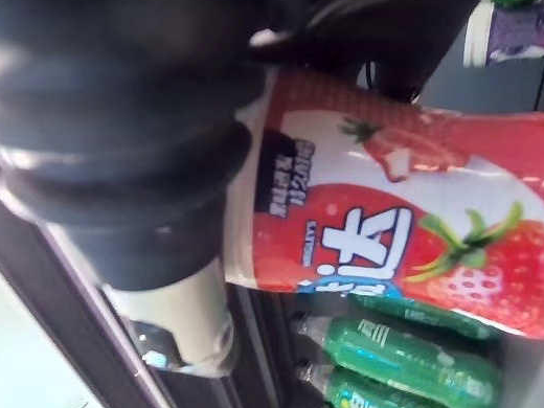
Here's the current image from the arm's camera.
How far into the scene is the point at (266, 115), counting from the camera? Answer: Roughly 7.8 cm from the viewpoint.
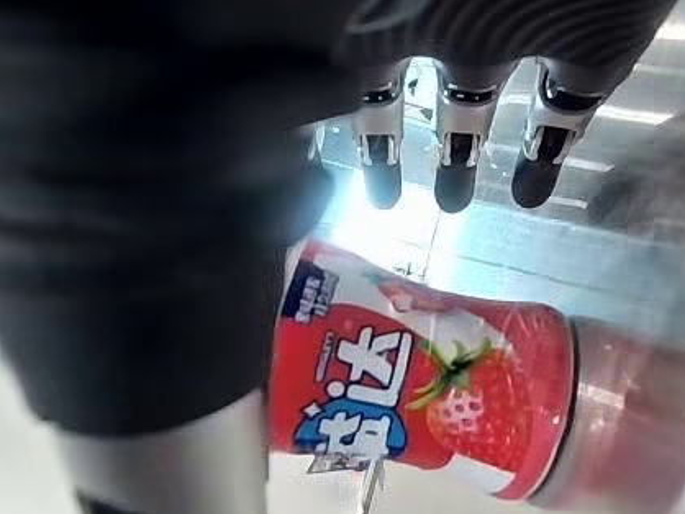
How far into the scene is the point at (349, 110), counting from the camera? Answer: Roughly 6.4 cm from the viewpoint.
